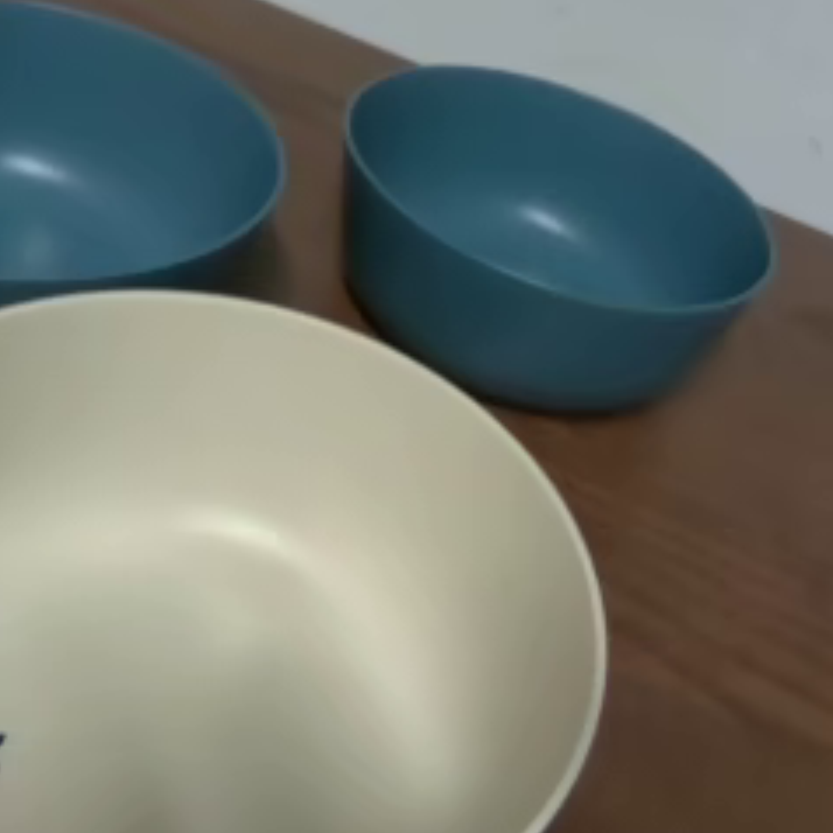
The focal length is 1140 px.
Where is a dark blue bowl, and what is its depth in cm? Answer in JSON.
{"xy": [558, 246], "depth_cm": 50.0}
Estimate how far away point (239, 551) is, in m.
0.303
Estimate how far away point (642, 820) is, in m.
0.284
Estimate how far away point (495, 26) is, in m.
0.626
